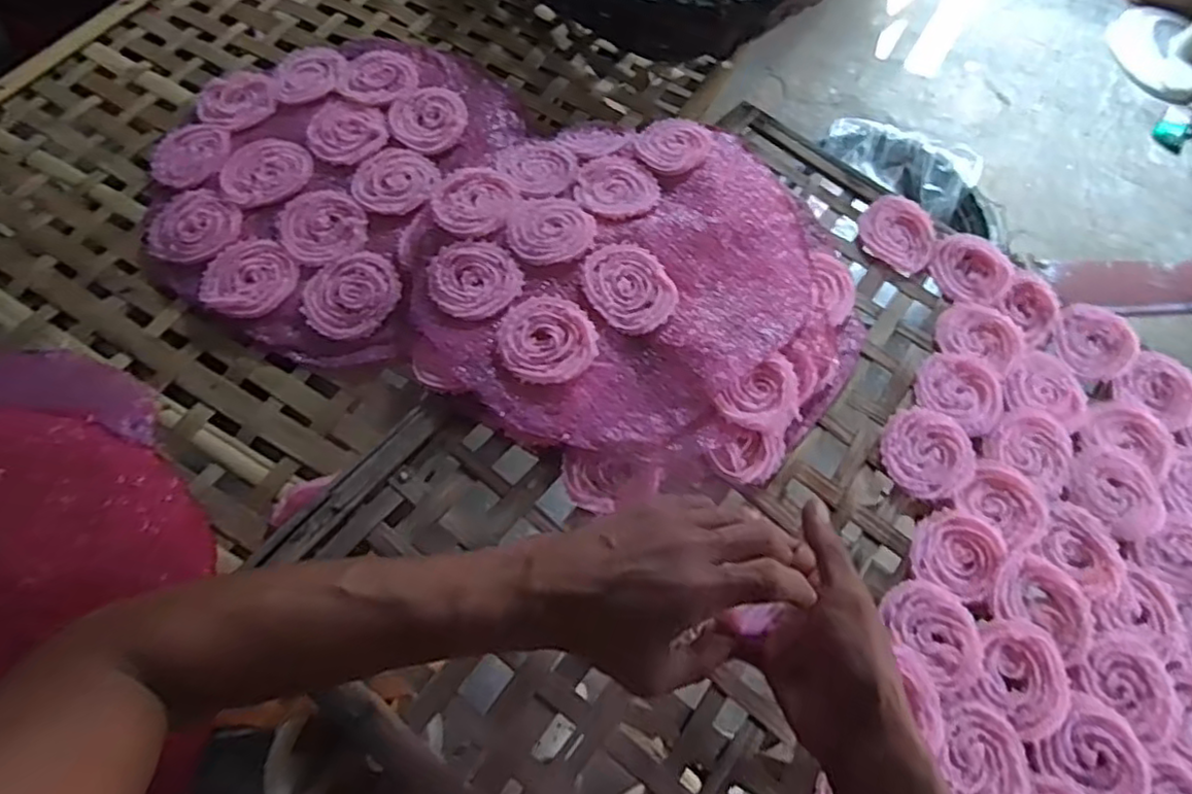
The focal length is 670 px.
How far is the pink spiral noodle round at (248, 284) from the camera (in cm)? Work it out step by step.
Endpoints: (200, 279), (299, 279)
Real span ~ 8.6 cm
Span in the image = 299 - 200 = 99 px
Distance = focal length * real span / span in the image = 670 * 8.6 / 99 = 58.2 cm
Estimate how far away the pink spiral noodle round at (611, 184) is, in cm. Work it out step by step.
Endpoints: (572, 189), (661, 190)
Real span ~ 8.2 cm
Span in the image = sqrt((661 - 572)**2 + (190 - 189)**2) = 89 px
Distance = focal length * real span / span in the image = 670 * 8.2 / 89 = 61.7 cm
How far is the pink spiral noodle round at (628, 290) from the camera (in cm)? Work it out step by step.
Endpoints: (601, 247), (655, 330)
Real span ~ 8.4 cm
Span in the image = sqrt((655 - 601)**2 + (330 - 247)**2) = 99 px
Distance = focal length * real span / span in the image = 670 * 8.4 / 99 = 56.8 cm
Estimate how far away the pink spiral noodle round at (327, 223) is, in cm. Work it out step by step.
Endpoints: (275, 226), (368, 226)
Real span ~ 8.6 cm
Span in the image = 368 - 275 = 93 px
Distance = focal length * real span / span in the image = 670 * 8.6 / 93 = 62.0 cm
